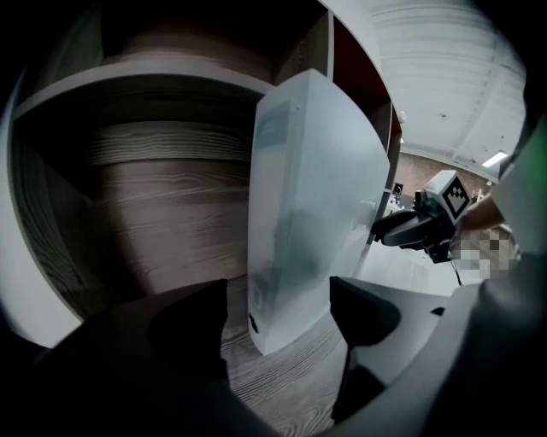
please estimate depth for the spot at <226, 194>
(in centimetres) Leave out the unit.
22.7
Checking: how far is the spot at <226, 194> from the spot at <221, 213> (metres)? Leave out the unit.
0.039
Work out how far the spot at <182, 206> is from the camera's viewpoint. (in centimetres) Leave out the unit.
18.9
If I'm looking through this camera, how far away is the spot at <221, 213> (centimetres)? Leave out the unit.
23.6
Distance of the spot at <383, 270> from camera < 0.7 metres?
yes
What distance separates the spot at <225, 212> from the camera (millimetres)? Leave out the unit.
239
